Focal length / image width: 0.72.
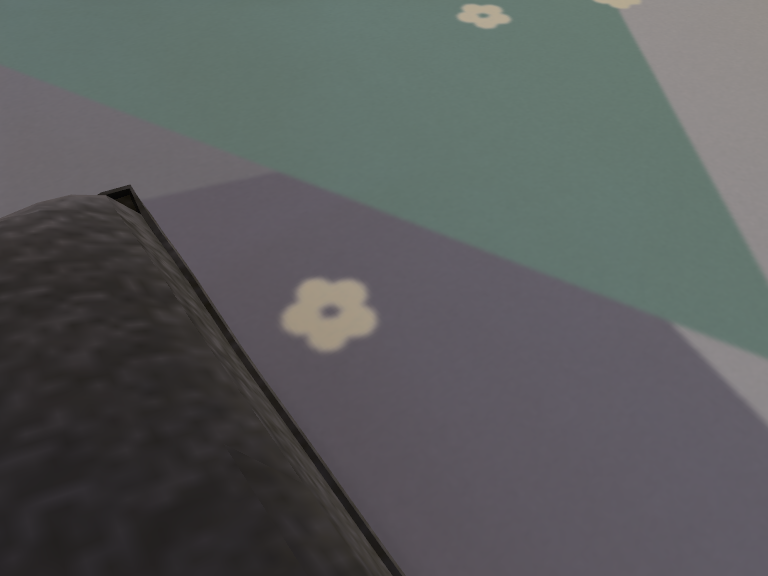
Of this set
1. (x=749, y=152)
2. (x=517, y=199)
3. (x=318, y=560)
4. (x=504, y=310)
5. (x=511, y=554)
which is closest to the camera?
(x=318, y=560)

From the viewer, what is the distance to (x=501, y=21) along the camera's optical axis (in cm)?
44.8

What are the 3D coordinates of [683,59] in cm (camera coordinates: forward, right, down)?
(41.9, 22.6, -17.2)

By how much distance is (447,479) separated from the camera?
0.210 m

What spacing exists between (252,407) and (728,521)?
0.604ft

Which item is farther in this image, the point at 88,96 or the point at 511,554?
the point at 88,96

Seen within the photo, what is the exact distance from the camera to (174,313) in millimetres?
141

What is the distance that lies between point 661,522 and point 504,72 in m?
0.310

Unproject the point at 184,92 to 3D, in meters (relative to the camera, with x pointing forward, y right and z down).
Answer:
(0.368, -0.132, -0.130)

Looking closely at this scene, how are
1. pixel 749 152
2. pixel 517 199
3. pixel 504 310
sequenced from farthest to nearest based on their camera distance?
pixel 749 152 > pixel 517 199 > pixel 504 310

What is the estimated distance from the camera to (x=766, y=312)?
26.7 cm

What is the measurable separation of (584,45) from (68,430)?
1.458 ft

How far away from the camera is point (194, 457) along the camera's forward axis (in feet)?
0.338

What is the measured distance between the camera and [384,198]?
30.9cm

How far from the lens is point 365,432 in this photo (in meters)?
0.221

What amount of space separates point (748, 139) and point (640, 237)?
0.133m

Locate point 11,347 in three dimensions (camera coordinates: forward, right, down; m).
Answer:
(0.112, -0.075, 0.012)

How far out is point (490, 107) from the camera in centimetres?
37.0

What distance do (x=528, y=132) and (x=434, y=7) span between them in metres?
0.178

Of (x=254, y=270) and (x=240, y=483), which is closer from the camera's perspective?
(x=240, y=483)

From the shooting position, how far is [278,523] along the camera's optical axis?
0.099 m

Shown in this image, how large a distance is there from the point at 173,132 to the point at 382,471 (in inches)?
9.67
